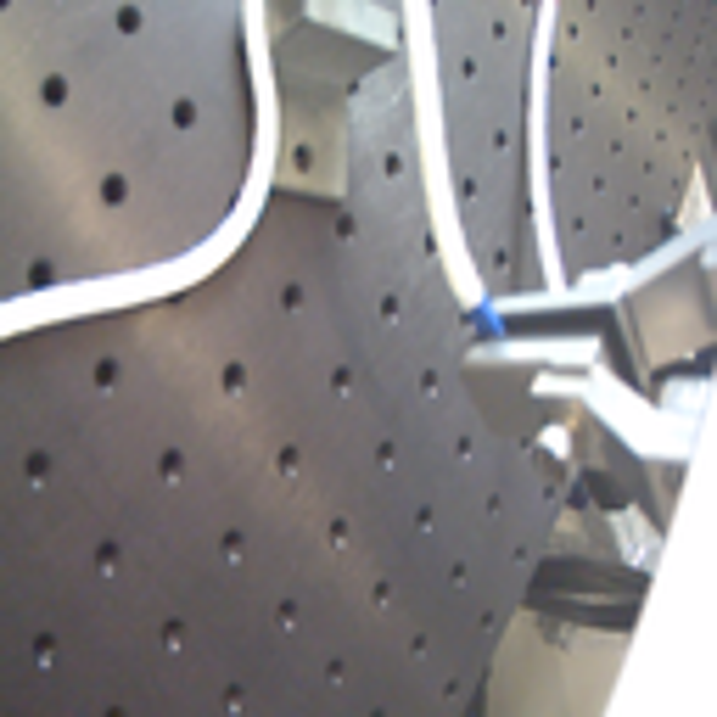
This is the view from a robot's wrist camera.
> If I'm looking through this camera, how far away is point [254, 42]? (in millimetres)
about 148 mm
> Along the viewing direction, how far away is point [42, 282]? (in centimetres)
about 14.0 cm
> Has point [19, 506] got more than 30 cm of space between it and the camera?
no
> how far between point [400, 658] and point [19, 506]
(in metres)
about 0.127 m
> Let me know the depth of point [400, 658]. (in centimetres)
about 19.1 cm
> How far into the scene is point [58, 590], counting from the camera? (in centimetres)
about 12.8 cm
